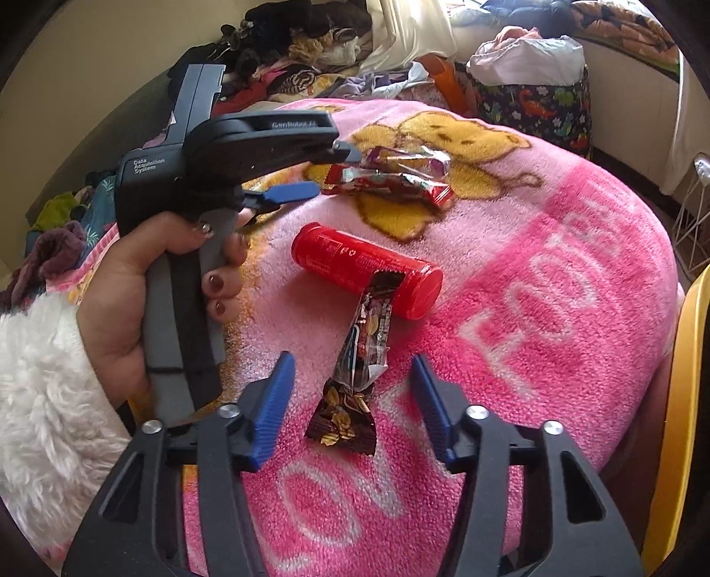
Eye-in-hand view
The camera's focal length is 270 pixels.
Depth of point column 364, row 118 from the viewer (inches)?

The distance between the lens and point column 364, row 118 is 13.0 in.

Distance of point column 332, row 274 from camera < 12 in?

yes

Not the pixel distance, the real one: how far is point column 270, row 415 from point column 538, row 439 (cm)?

The segment joining point column 270, row 415 and point column 538, row 439 has a length of 8.9 cm.

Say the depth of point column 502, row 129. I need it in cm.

Point column 502, row 129 has a depth from the camera of 23.0 cm.

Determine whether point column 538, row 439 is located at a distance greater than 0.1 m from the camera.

no

